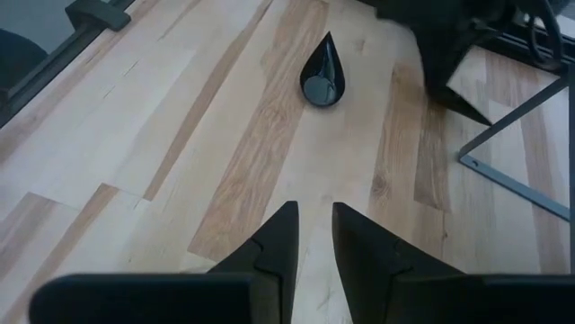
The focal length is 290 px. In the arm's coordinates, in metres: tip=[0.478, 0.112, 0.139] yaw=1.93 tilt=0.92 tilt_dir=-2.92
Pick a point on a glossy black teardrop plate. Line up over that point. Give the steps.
Glossy black teardrop plate: pixel (322, 80)
Spot straight below the gripper: (269, 281)
Error right in the picture ≈ 0.048 m
Error up in the picture ≈ 0.204 m
Picture right, in the arm's axes = (cos(yaw), sin(yaw)) = (cos(1.93), sin(1.93)) = (-0.352, 0.936)
Picture up, in the arm's axes = (-sin(yaw), cos(yaw)) = (-0.936, -0.352)
Move = error right · picture right + error up · picture up = 0.048 · (-0.352, 0.936) + 0.204 · (-0.936, -0.352) = (-0.208, -0.027) m
Target = tip + move = (0.478, 0.112) + (-0.208, -0.027) = (0.270, 0.085) m
Length of the move = √((-0.208)² + (-0.027)²) = 0.210 m
Already lined up (within 0.02 m)? 0.210 ≥ 0.02, so no
